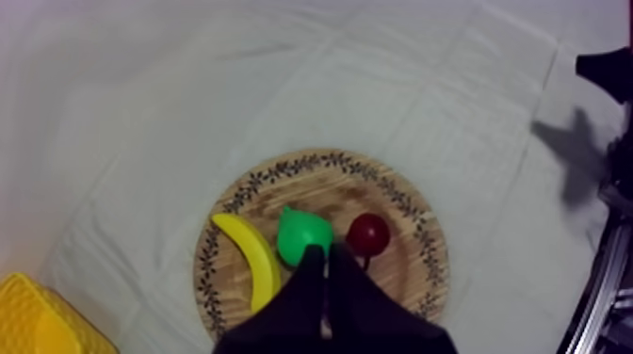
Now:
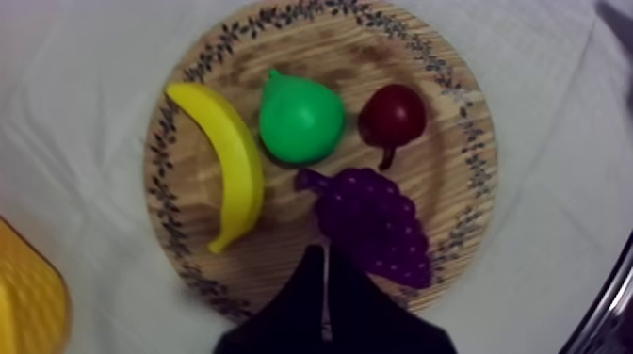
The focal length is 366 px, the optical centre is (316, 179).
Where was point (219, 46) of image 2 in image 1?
[248, 188]
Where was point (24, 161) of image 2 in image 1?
[90, 259]
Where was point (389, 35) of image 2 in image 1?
[365, 179]
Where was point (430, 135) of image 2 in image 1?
[396, 246]
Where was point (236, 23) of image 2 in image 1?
[260, 172]
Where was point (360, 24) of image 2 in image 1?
[345, 172]
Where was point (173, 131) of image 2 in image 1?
[216, 247]
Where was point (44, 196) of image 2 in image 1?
[108, 287]
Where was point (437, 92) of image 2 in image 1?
[400, 216]
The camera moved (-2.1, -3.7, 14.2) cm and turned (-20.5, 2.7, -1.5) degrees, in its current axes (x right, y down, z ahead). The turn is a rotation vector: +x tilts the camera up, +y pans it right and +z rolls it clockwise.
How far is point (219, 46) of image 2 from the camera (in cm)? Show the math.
Same point in image 1: (248, 188)
Lens distortion: too large to triangulate
Estimated depth: about 32.0 cm
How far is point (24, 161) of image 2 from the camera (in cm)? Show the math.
Same point in image 1: (90, 259)
Lens distortion: too large to triangulate
Estimated depth: about 34.7 cm
